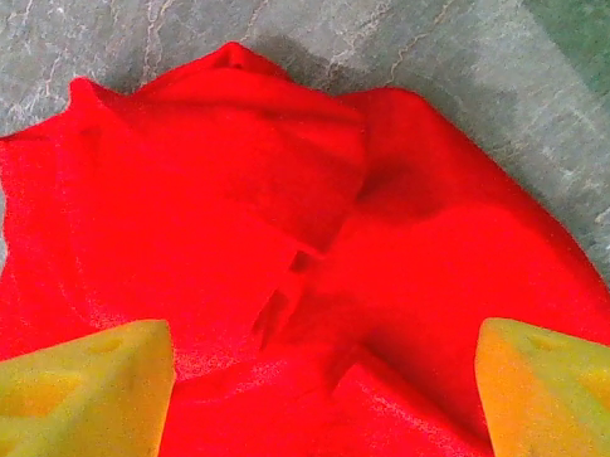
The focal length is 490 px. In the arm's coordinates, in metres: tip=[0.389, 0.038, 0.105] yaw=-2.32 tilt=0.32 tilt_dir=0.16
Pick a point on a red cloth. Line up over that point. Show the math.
Red cloth: pixel (374, 254)
Going straight down, the gripper lands at: (376, 214)
Offset right in the picture ≈ -0.001 m
Offset up in the picture ≈ -0.015 m
Picture right, in the arm's axes = (cos(yaw), sin(yaw)) = (cos(-2.32), sin(-2.32)) = (-0.681, -0.732)
Picture up, in the arm's axes = (-sin(yaw), cos(yaw)) = (0.732, -0.681)
Move = offset right · picture right + offset up · picture up = -0.001 · (-0.681, -0.732) + (-0.015) · (0.732, -0.681) = (-0.010, 0.011) m
Goal = tip + move = (0.389, 0.038) + (-0.010, 0.011) = (0.379, 0.049) m
Distance to move = √((-0.010)² + 0.011²) = 0.015 m
Lined up already (within 0.02 m)? 0.015 < 0.02, so yes
